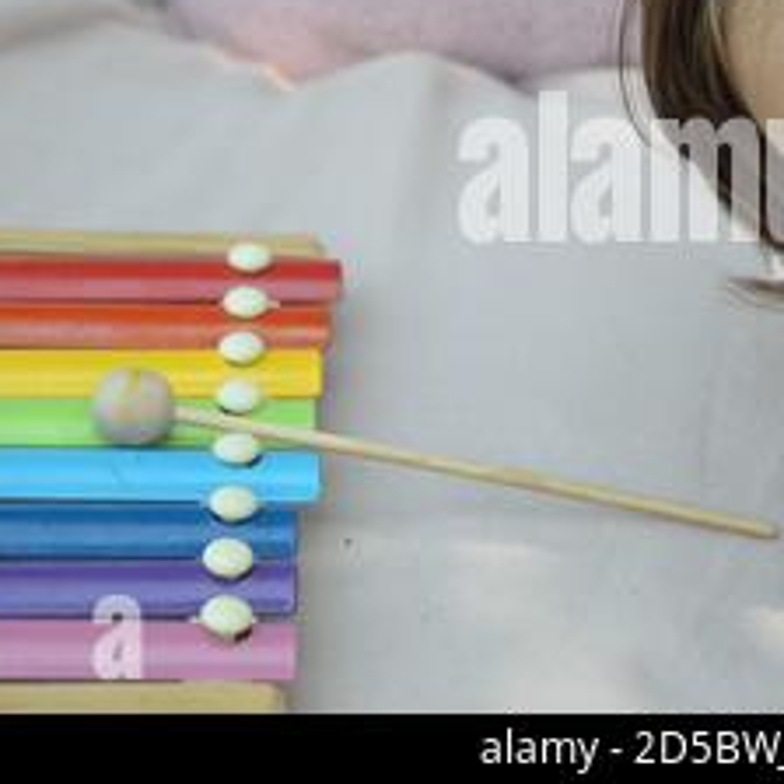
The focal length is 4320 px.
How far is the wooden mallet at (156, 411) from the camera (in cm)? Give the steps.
Opposite edges: (94, 424), (767, 523)
Actual size ≈ 15.7 cm
Size in pixels = sqrt((767 - 94)^2 + (523 - 424)^2) = 680 px
Depth = focal length * actual size / size in pixels = 4320 * 15.7 / 680 = 99.7 cm
